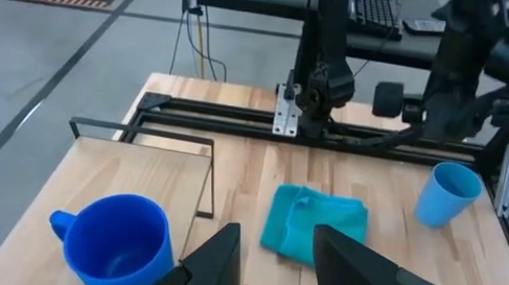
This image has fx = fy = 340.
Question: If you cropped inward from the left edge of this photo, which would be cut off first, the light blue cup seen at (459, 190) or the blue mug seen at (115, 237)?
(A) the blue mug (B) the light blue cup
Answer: A

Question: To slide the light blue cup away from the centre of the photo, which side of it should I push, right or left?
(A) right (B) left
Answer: B

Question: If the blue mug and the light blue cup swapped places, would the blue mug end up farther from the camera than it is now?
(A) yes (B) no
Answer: A

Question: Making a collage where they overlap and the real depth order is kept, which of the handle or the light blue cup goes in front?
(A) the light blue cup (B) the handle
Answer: B

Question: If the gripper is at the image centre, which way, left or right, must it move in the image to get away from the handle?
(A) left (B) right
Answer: B

